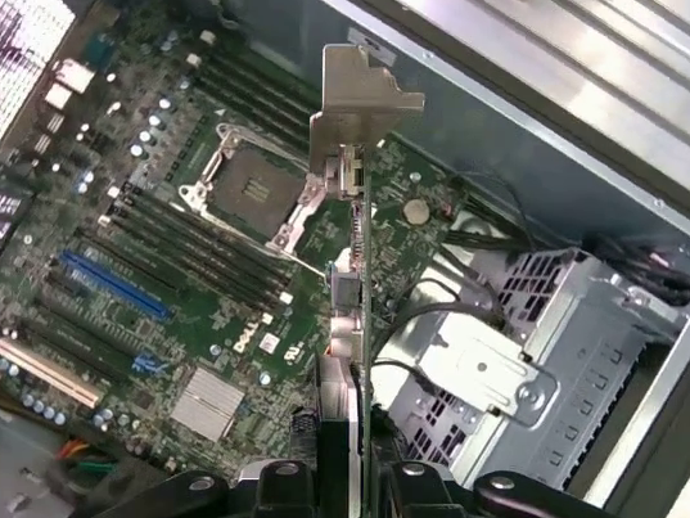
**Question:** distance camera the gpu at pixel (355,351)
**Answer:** 15.1cm

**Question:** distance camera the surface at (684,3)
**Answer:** 45.2cm

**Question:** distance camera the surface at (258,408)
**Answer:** 38.4cm

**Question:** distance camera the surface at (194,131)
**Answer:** 38.4cm

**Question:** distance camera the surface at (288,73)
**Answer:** 39.2cm

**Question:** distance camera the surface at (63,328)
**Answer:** 37.3cm

